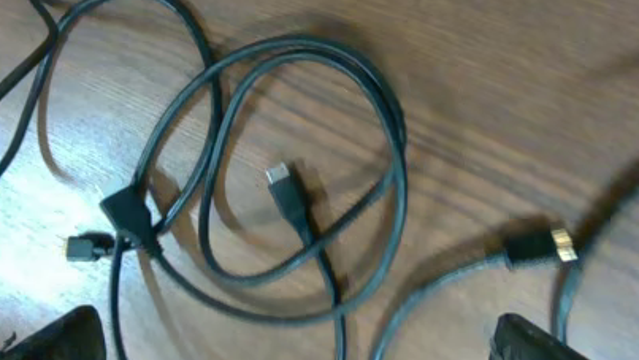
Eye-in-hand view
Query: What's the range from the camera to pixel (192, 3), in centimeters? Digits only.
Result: 27.3
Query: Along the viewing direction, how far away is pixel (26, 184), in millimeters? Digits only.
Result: 334
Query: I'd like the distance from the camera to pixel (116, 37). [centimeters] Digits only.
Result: 29.3
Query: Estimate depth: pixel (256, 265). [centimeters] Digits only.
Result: 28.0
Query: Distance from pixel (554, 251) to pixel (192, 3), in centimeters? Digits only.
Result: 21.6
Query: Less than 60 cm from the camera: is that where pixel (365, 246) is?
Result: Yes.
